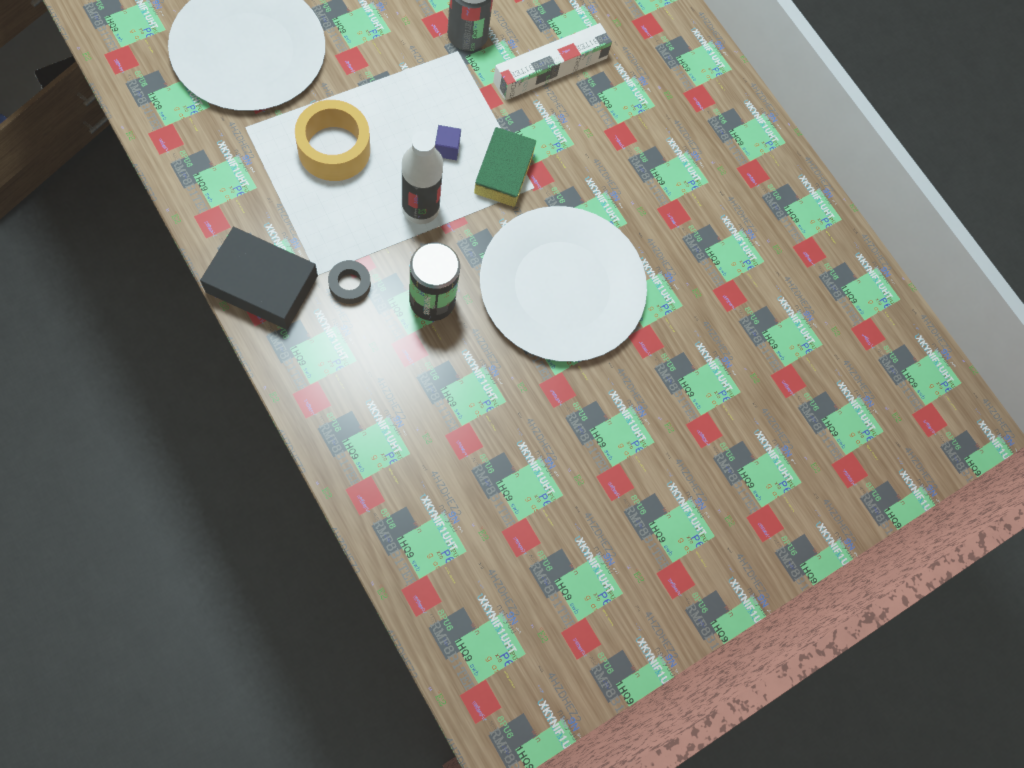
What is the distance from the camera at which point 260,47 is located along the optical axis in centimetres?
149.0

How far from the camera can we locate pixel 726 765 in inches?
84.22

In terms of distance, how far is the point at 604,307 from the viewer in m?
1.418

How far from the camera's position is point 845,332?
4.767 feet

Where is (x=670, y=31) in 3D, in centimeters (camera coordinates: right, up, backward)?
(25.6, 56.9, -158.7)

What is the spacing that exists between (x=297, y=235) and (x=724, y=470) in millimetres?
688

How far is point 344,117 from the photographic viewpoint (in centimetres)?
143.5

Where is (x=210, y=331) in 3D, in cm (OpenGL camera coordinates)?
(-71.0, 12.4, -231.6)

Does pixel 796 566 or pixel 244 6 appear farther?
pixel 244 6

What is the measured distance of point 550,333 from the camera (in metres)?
1.393

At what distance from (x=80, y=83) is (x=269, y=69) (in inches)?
36.67

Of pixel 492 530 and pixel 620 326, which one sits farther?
pixel 620 326

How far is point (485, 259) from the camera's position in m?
1.407

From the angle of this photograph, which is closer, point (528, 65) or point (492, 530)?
point (492, 530)

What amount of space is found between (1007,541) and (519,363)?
1.597 metres

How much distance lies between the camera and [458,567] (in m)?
1.284

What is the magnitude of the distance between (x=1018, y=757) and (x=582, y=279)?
1637 millimetres
